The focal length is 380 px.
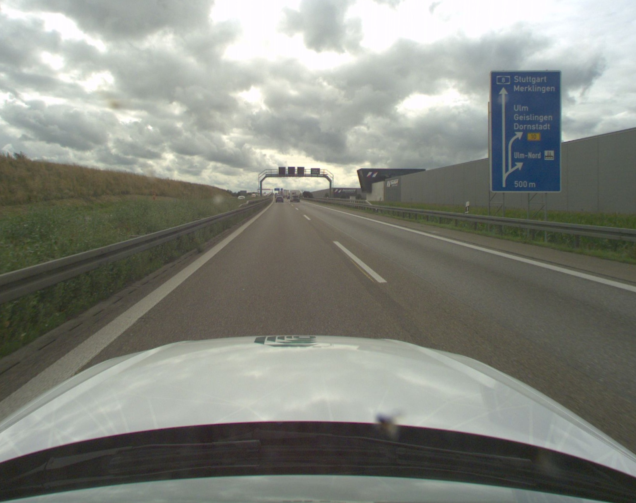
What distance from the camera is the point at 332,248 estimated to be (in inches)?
447

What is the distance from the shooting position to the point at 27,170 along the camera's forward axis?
36.4 metres

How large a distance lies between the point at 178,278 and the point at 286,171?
66045 mm

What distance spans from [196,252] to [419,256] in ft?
20.2

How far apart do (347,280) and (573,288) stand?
11.8 ft

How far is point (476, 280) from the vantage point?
7.22 m

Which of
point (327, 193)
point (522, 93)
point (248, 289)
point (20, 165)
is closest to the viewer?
point (248, 289)

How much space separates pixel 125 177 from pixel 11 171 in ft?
97.4

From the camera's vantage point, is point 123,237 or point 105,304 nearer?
point 105,304

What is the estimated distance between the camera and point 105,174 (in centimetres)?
5475

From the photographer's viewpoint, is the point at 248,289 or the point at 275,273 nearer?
the point at 248,289

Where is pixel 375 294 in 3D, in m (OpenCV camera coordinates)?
(0.85, 0.63, 6.14)

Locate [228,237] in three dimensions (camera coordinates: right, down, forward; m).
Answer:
(-3.48, -0.53, 14.22)

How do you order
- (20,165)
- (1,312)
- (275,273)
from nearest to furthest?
(1,312)
(275,273)
(20,165)

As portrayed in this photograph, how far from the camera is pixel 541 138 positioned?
60.8 feet

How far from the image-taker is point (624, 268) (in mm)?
8832

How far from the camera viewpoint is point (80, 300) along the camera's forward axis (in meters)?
4.98

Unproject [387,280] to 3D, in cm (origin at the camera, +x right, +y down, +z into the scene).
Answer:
(120, 49, 703)

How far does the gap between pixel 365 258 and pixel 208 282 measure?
4.10 metres

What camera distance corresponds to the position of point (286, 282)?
6.82 m

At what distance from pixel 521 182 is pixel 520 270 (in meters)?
12.5

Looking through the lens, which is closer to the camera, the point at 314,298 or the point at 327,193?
the point at 314,298

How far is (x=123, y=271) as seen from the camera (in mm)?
6115
